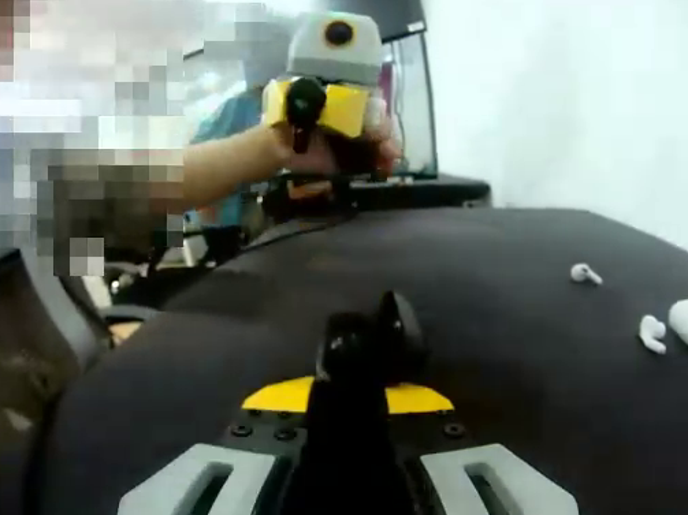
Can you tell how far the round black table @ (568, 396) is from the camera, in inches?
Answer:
about 3.7 in
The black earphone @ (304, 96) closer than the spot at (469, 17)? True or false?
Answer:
true
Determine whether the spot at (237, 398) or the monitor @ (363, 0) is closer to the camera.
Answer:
the spot at (237, 398)
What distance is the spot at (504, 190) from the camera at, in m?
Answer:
about 1.017 m
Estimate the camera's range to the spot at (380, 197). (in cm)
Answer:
about 121.8 cm
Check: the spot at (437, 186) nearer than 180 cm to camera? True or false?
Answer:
true
